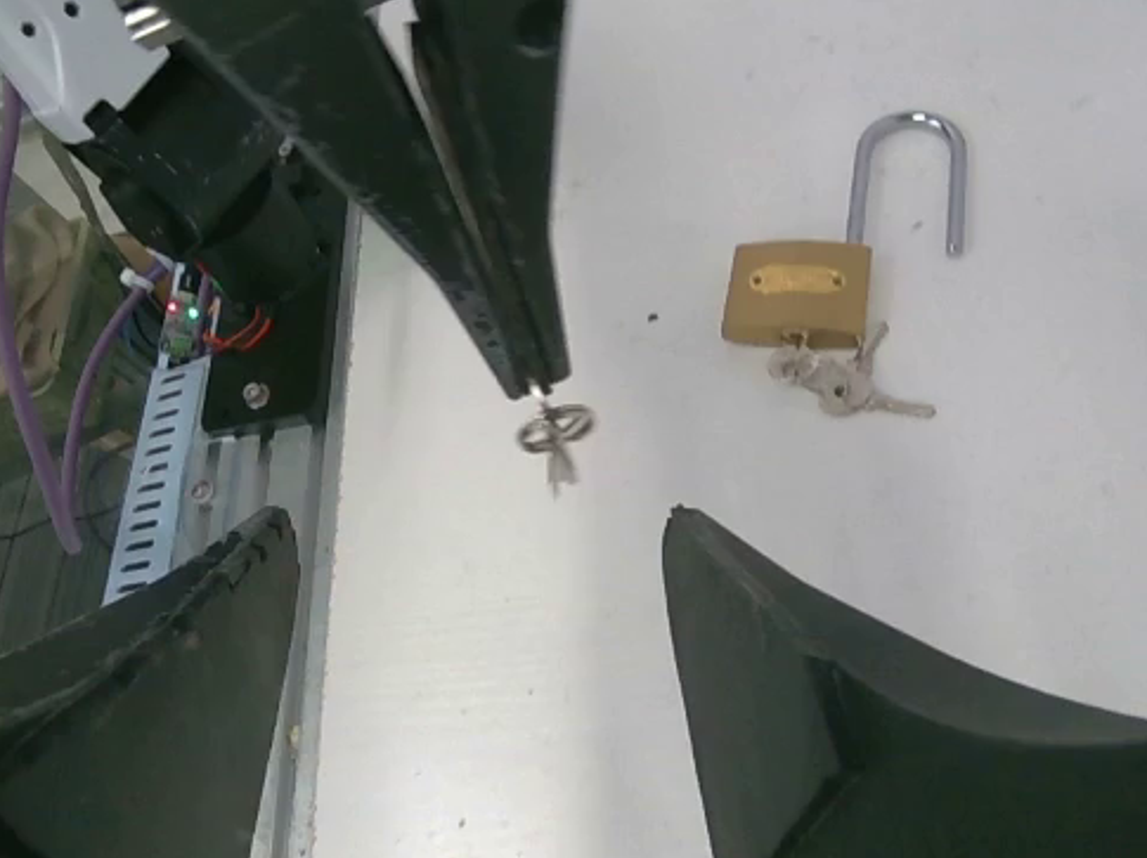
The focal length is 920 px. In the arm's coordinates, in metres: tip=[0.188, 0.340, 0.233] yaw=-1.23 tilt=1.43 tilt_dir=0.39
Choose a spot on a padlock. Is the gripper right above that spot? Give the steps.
Padlock: at (795, 289)
Where the gripper would land: (691, 766)
Error right in the image ≈ 0.065 m
Error up in the image ≈ 0.182 m
Image right, in the arm's axes = (cos(yaw), sin(yaw)) = (cos(-1.23), sin(-1.23)) = (0.334, -0.942)
Image up, in the arm's axes = (-sin(yaw), cos(yaw)) = (0.942, 0.334)
Move = error right * image right + error up * image up = 0.065 * (0.334, -0.942) + 0.182 * (0.942, 0.334) = (0.193, 0.000) m
New position = tip + move = (0.188, 0.340) + (0.193, 0.000) = (0.381, 0.340) m
Distance to move = sqrt(0.193^2 + 0.000^2) = 0.193 m
Lined up (within 0.02 m)? 0.193 >= 0.02, so no
